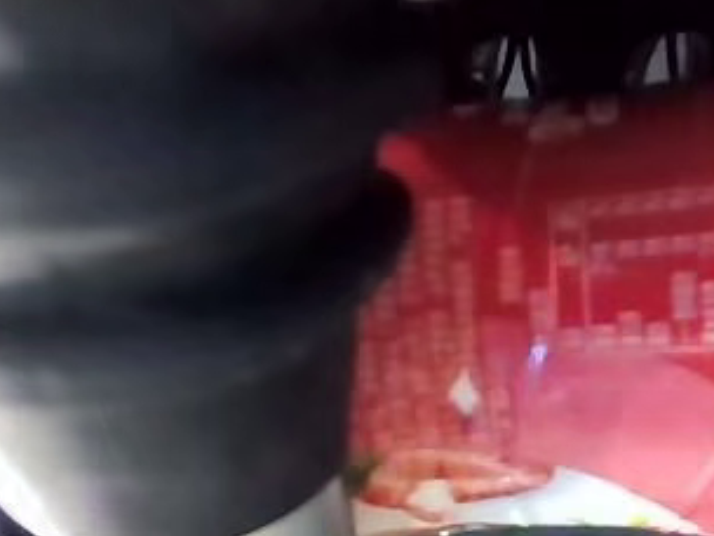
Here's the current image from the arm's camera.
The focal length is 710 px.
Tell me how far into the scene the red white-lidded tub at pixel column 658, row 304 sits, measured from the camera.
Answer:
That's 8 centimeters.
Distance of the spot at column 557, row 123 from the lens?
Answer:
Roughly 9 centimeters from the viewpoint.
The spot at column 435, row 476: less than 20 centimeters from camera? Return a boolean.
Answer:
True
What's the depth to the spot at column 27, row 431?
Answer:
I'd say 7 centimeters.
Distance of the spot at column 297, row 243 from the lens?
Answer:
Roughly 6 centimeters from the viewpoint.
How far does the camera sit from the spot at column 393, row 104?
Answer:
Depth: 7 centimeters.
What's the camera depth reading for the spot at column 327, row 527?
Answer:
8 centimeters from the camera.
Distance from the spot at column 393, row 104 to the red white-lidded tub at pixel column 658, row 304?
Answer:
About 4 centimeters apart.
